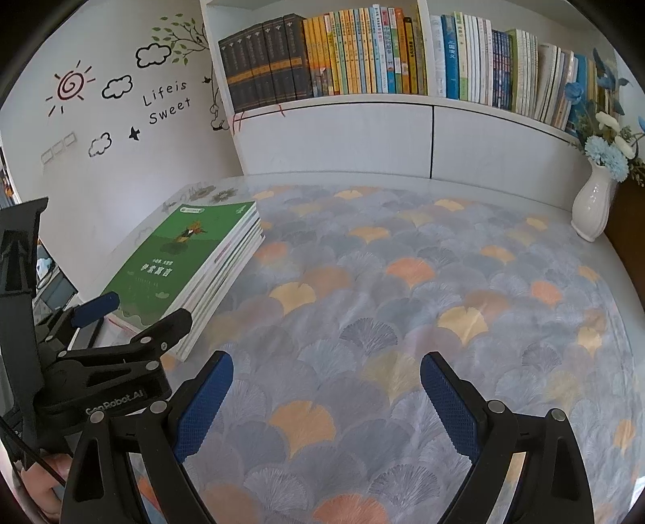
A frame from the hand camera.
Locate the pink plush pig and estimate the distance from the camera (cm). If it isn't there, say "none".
none
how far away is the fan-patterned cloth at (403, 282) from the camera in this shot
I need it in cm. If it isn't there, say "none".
Approx. 28.7 centimetres.
